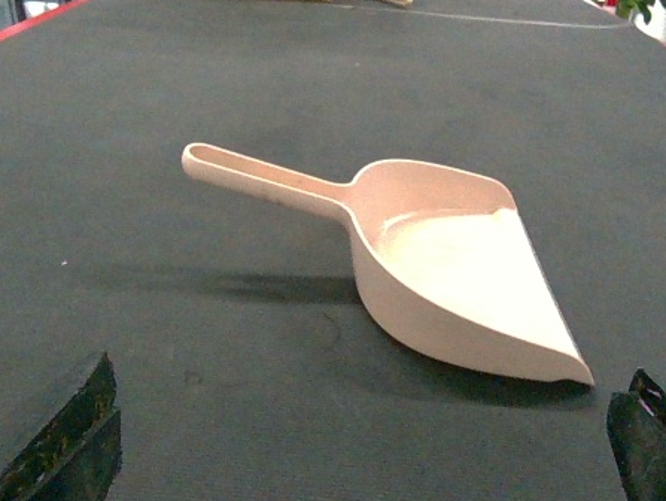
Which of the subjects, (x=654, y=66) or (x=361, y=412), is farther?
(x=654, y=66)

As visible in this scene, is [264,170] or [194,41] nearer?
[264,170]

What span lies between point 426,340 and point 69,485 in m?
0.314

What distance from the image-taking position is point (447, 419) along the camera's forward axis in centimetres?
35.2

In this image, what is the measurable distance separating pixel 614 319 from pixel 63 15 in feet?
3.921

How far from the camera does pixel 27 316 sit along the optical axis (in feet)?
1.331

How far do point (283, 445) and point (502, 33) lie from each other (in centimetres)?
117.6

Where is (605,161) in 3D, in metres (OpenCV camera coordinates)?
(0.321, -0.105, 0.699)

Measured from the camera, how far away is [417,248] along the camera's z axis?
0.502 metres

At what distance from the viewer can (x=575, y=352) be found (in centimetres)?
36.6

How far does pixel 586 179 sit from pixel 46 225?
21.46 inches

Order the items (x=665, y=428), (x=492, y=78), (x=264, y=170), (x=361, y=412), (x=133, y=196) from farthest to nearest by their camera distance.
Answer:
(x=492, y=78) → (x=133, y=196) → (x=264, y=170) → (x=361, y=412) → (x=665, y=428)

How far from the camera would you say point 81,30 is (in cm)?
112.0

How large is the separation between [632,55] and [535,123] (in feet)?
1.688

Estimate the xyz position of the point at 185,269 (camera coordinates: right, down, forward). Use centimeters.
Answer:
(-11.4, 1.4, 46.3)

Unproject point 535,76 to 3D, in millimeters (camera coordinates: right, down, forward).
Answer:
(341, -294, 993)

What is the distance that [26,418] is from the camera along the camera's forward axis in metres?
0.081

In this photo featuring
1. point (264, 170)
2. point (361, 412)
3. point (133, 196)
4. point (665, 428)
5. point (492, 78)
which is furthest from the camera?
point (492, 78)

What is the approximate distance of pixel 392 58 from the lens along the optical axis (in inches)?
41.14

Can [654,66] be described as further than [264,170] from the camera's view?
Yes

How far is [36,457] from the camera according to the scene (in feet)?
0.253

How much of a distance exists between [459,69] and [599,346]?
70.4 cm

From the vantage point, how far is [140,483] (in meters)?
0.305
